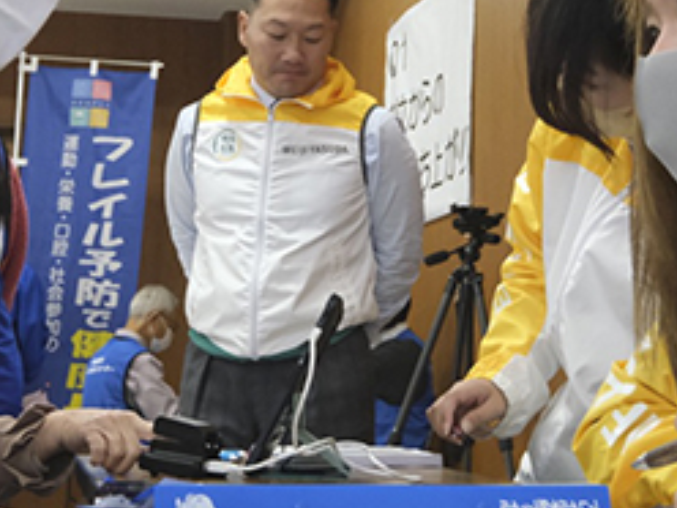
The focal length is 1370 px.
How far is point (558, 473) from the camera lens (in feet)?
6.38

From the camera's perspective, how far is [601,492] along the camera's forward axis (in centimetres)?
106

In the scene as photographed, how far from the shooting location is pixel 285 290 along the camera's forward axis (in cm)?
399

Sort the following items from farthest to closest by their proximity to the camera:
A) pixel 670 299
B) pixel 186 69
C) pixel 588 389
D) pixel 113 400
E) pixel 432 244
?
1. pixel 186 69
2. pixel 432 244
3. pixel 113 400
4. pixel 588 389
5. pixel 670 299

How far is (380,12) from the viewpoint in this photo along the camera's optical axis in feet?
20.5

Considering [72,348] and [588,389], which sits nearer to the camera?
[588,389]

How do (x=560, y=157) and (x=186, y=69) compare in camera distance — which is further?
(x=186, y=69)

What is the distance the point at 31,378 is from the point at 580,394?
2.06 m

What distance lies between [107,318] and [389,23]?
1.83m

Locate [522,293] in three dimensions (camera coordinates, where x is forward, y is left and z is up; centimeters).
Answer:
(238, -32, -7)

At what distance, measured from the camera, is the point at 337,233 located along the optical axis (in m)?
4.04

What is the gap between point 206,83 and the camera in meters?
8.57

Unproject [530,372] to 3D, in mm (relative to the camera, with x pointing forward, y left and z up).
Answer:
(2280, -322, -198)

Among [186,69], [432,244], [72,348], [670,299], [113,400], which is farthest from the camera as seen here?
[186,69]

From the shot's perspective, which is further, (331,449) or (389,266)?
(389,266)

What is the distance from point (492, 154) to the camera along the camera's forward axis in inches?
173

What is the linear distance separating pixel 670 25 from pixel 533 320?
1.14m

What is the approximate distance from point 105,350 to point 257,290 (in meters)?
0.58

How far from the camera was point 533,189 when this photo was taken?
2.40 metres

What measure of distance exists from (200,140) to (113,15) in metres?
4.54

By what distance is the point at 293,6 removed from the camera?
3964 millimetres

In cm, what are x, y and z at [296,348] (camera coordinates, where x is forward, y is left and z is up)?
(398, 12, -27)

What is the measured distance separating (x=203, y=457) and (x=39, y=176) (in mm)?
5102
